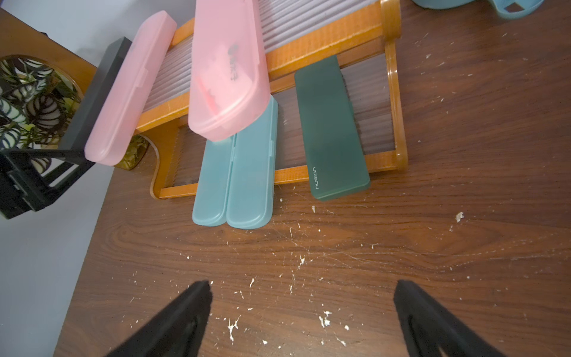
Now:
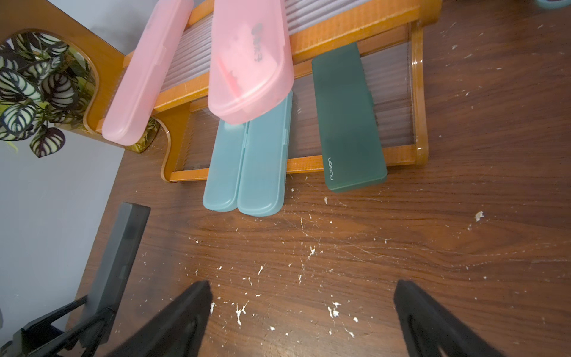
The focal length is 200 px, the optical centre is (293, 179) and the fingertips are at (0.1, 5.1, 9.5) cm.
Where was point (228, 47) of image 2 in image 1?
[207, 67]
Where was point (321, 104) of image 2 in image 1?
[304, 116]
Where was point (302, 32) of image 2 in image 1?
[277, 50]
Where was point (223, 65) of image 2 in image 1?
[202, 84]
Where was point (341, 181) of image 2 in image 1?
[326, 190]
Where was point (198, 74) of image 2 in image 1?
[181, 92]
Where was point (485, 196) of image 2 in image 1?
[464, 197]
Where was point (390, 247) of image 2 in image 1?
[377, 252]
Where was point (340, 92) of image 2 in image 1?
[322, 103]
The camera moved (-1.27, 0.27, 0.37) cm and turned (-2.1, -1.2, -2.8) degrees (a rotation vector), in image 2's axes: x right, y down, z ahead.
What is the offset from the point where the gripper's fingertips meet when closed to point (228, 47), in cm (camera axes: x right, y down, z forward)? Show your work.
Same point in image 1: (207, 67)
Lens distortion: small, but non-square pixels can throw off triangulation
Depth by eye ≈ 17.3 cm
Right of the camera ≈ -5.6 cm
Down from the camera ≈ -10.6 cm
Offset = (right, down, depth) - fingertips = (-5.6, -10.6, 17.3) - (0.1, 5.1, 9.5) = (-5.7, -15.7, 7.8) cm
Would the fingertips close on that exact spot? no
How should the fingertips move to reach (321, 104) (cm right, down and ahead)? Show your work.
Same point in image 1: (304, 116)
Lens distortion: small
With the camera's turn undone = (304, 116) rotated by (2.1, 1.2, 2.8) degrees = (312, 108)
Shift in x = 312 - 321 = -9 px, too small to triangulate
Depth by eye ≈ 27.7 cm
Right of the camera ≈ 3.8 cm
Down from the camera ≈ -9.6 cm
Offset = (right, down, depth) - fingertips = (3.8, -9.6, 27.7) - (0.1, 5.1, 9.5) = (3.7, -14.7, 18.2) cm
Would the fingertips close on that exact spot? no
